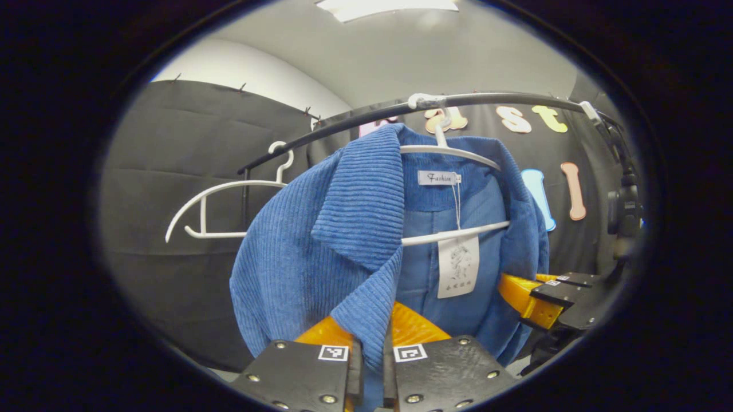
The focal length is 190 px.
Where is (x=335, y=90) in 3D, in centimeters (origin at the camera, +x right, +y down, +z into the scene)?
(-48.5, -205.4, 222.6)

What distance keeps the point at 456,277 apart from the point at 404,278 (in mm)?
64

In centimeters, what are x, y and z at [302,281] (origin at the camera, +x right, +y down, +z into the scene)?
(-4.9, 6.3, 12.4)

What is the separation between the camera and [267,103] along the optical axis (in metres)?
0.973

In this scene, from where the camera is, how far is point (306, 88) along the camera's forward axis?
5.462 ft

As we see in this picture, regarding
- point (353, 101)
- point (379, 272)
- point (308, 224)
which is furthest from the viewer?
point (353, 101)

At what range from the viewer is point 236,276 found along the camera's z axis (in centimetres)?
11.4

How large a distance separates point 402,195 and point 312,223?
2.76 inches

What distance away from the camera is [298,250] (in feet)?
0.422

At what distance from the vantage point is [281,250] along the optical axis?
122 mm

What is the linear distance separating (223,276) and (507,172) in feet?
3.508

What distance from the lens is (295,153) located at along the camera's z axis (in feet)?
3.723

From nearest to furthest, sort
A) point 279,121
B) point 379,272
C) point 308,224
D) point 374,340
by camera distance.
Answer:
point 374,340 → point 379,272 → point 308,224 → point 279,121

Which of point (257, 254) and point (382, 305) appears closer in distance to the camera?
point (382, 305)

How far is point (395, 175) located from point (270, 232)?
0.102m

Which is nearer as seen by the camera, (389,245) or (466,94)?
(389,245)

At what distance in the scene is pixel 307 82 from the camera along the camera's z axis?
5.544ft

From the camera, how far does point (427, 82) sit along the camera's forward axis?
76.42 inches

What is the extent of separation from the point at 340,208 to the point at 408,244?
8.3 centimetres

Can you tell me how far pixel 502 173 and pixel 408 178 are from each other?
132mm

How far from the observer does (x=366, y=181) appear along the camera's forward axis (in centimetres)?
11.9

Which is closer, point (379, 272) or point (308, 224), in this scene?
point (379, 272)

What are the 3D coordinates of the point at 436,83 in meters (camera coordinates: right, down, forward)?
(1.016, -2.076, 1.916)
